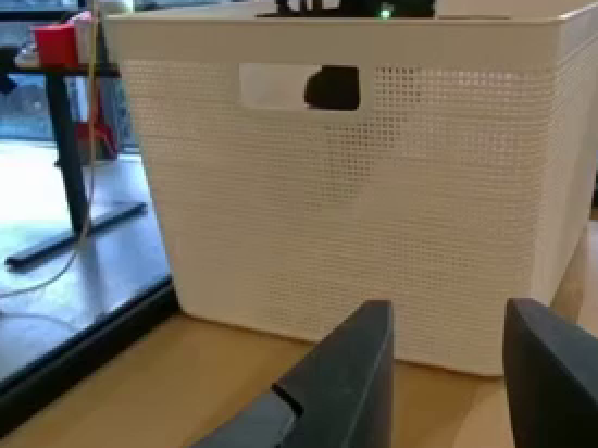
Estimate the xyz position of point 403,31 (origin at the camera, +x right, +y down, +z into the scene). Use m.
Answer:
(0.056, -0.102, 0.370)

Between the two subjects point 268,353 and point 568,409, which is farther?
point 268,353

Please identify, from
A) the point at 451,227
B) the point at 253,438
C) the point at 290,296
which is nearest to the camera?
the point at 253,438

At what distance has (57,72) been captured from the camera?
2476 millimetres

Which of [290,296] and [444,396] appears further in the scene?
[290,296]

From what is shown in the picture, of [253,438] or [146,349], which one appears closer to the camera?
[253,438]

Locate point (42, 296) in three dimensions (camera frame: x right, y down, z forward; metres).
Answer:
(-0.927, 0.266, 2.700)

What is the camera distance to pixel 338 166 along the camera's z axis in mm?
422

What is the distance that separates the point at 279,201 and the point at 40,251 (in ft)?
9.294

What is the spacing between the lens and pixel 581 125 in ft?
1.496

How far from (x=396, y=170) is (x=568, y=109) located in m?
0.107

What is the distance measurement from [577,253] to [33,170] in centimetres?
388.1

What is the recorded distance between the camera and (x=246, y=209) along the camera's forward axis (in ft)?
1.534

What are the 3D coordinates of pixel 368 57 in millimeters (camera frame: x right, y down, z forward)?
(39, -91, 385)

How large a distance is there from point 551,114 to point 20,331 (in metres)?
2.382

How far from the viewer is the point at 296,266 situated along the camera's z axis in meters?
0.467

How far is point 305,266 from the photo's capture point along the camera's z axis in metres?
0.464

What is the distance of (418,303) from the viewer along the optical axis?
43.7cm

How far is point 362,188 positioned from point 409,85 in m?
0.071

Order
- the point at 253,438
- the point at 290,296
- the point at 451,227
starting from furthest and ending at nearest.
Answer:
1. the point at 290,296
2. the point at 451,227
3. the point at 253,438

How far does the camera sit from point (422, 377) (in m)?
0.440

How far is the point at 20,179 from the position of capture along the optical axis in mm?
3964
